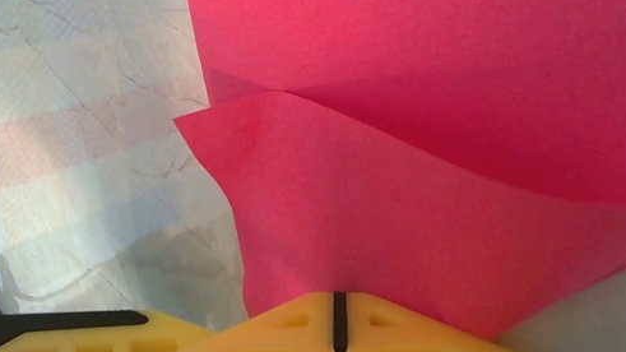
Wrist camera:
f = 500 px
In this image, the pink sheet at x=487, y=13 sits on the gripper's right.
